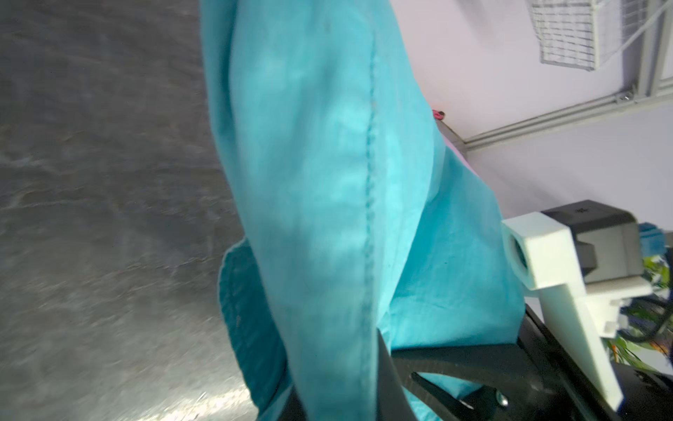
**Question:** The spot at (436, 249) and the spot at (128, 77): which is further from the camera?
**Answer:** The spot at (128, 77).

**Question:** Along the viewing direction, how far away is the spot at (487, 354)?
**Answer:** 131 millimeters.

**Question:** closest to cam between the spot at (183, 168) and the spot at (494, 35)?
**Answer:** The spot at (183, 168).

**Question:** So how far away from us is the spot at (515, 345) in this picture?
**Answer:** 132 millimeters.

